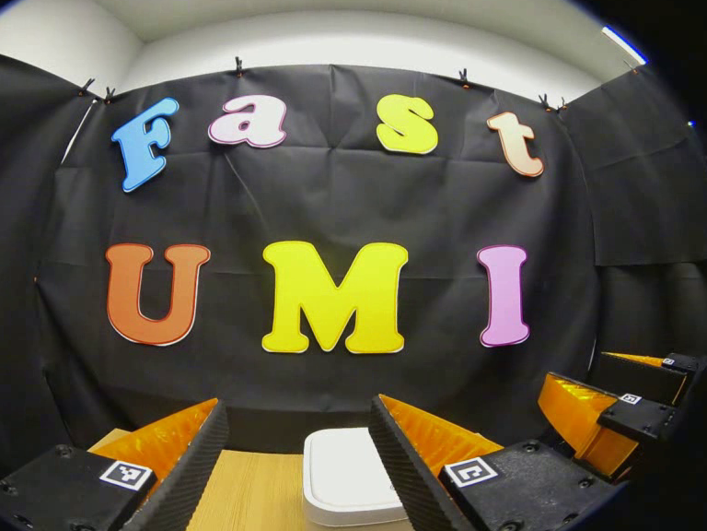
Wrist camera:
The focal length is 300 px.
If I drew a straight line from pixel (363, 159) to the black cloth wall at (316, 209), how long would it be? Give it in centimetres. Tell me briefly. Answer: A straight line from pixel (363, 159) to the black cloth wall at (316, 209) would be 20.1cm long.
how far is it pixel (153, 224) to pixel (271, 369)
Give it in centimetres. Tell me briefly. Answer: The distance from pixel (153, 224) to pixel (271, 369) is 47.9cm.
For pixel (492, 98) and pixel (153, 224), which is farther from the camera? Tell me briefly. Answer: Looking at pixel (492, 98) and pixel (153, 224), the one further back is pixel (492, 98).
how far is pixel (492, 98) from pixel (92, 183) in real life
Give it in centimetres. Tell me briefly. Answer: The 3D distance between pixel (92, 183) and pixel (492, 98) comes to 130.1cm.
what is distance of pixel (363, 159) to the camera
Give it in centimetres. Tell me briefly. Answer: The distance between the lens and pixel (363, 159) is 68.8cm.
Depth reading at the black cloth wall at (316, 209)? Give it in centimetres. Tell me briefly. Answer: The range from the camera to the black cloth wall at (316, 209) is 64.0cm.
